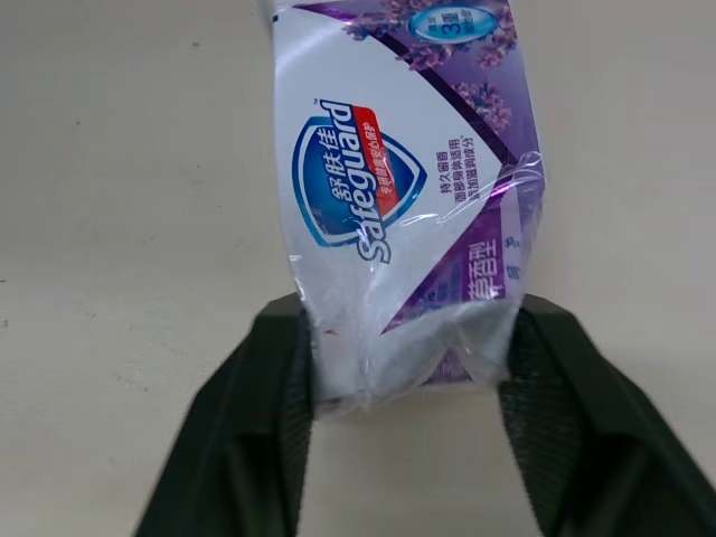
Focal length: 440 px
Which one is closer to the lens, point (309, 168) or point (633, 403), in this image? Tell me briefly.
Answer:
Should be point (633, 403).
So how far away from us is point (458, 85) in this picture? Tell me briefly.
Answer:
Close to 99mm.
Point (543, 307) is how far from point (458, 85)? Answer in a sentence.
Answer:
It comes to 53mm.
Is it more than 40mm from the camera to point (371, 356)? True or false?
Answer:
True.
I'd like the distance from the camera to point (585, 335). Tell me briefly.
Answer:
72mm or so.
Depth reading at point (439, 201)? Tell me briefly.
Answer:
Around 90mm.
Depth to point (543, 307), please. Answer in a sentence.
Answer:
The depth is 82mm.
